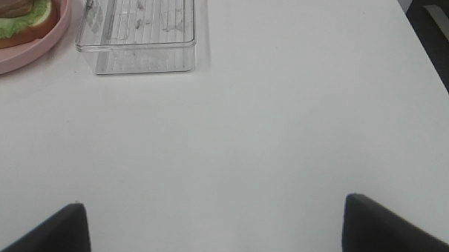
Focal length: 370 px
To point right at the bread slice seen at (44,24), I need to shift 20.3 cm left and 2.5 cm up.
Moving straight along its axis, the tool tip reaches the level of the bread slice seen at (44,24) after 39.0 cm.
